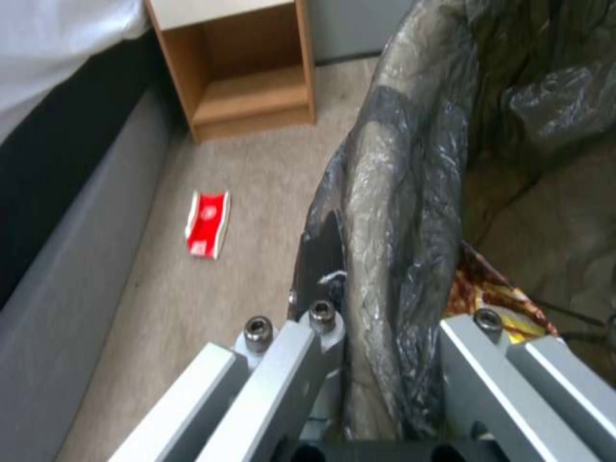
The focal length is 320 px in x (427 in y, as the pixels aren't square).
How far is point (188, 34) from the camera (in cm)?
98.2
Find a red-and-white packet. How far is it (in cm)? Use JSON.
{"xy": [206, 226], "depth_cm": 77.4}
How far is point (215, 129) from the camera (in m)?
0.99
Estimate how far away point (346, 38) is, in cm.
112.5
